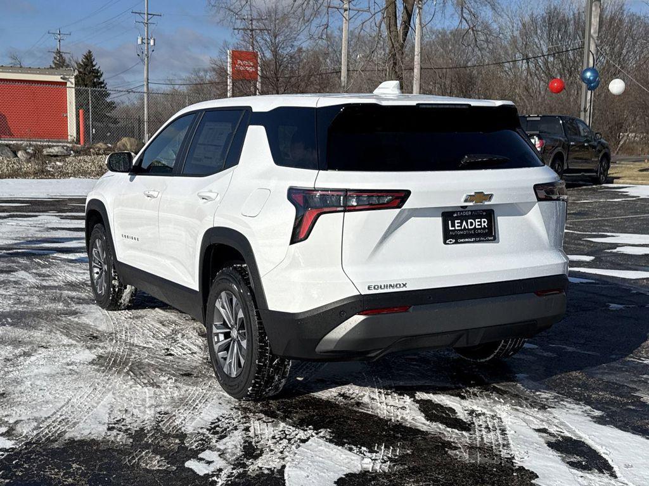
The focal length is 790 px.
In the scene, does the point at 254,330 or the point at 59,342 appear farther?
the point at 59,342

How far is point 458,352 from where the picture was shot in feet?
19.2

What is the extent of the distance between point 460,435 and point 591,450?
67cm

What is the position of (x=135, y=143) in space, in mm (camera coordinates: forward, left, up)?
(29266, 7024, 3695)

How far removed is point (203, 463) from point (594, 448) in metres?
2.01

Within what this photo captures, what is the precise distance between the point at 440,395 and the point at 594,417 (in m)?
0.92

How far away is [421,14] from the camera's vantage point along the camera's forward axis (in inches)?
818

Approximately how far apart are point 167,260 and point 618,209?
13189 mm

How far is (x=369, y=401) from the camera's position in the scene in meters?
4.81

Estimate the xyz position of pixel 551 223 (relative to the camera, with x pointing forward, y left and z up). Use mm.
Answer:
(4688, -1352, 119)

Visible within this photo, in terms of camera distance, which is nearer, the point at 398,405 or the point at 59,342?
the point at 398,405

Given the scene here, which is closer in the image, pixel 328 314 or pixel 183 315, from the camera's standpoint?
pixel 328 314

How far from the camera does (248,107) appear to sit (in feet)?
16.6

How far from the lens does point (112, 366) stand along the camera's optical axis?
18.0 feet

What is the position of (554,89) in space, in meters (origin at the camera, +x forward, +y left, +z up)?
(28.53, -8.37, 5.58)

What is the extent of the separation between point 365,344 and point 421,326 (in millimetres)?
319

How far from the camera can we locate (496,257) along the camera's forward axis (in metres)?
4.44

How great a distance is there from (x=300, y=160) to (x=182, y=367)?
196cm

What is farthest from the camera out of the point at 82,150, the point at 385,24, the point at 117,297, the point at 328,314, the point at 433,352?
the point at 82,150

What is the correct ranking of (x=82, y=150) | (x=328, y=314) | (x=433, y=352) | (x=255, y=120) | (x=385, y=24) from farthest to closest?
(x=82, y=150), (x=385, y=24), (x=433, y=352), (x=255, y=120), (x=328, y=314)

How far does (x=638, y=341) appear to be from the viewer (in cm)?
629

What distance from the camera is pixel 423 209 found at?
4199 mm

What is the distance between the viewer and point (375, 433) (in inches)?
168
